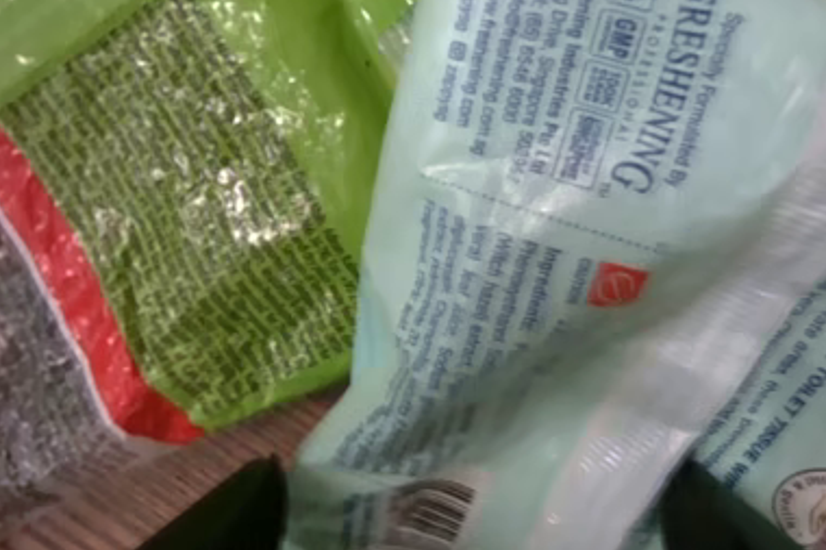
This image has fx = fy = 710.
The side offset from the fingertips to the packet near (679, 125) works out to 2.0 centimeters to the right.
In this camera frame, the fingers aim at the packet near (679, 125) once they move up.
